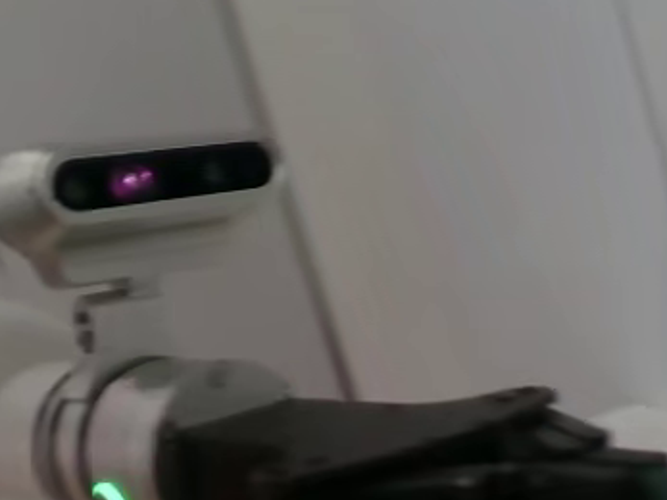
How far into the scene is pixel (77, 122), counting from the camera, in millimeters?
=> Somewhere near 1355 millimeters.
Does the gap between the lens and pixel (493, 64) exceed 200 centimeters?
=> no
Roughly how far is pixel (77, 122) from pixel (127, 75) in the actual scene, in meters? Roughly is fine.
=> Roughly 0.08 meters.
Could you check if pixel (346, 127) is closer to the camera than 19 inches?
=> no
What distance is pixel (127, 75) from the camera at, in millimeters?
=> I'd say 1360 millimeters.
